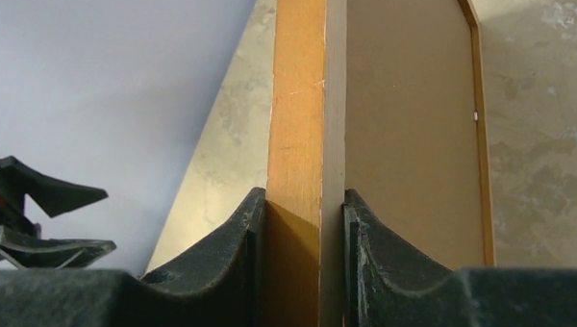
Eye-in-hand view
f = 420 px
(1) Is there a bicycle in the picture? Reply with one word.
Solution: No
(2) distance from camera to the spot at (403, 20)? A rough figure will do.
Solution: 23 cm
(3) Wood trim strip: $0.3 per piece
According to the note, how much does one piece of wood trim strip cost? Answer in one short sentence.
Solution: One piece costs $0.3.
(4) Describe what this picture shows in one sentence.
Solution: A dark gripper is at the wooden edge of a flat brown panel above a mottled beige surface, with another dark gripper visible at the left.
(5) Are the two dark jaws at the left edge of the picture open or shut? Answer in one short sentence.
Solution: The jaws at the left are open.
